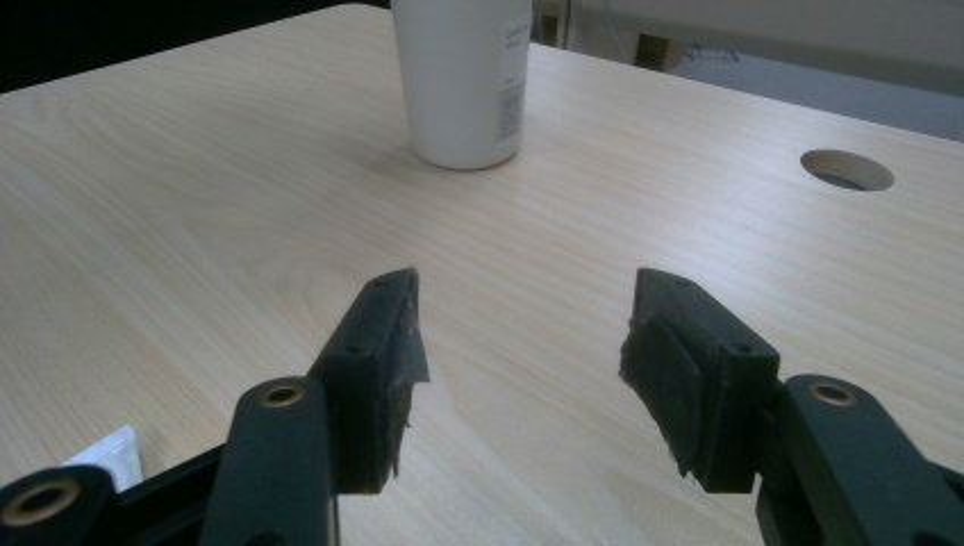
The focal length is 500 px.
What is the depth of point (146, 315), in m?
0.211
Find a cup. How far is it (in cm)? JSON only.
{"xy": [460, 37], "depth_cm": 23.9}
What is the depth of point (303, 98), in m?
0.377
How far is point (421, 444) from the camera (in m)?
0.165
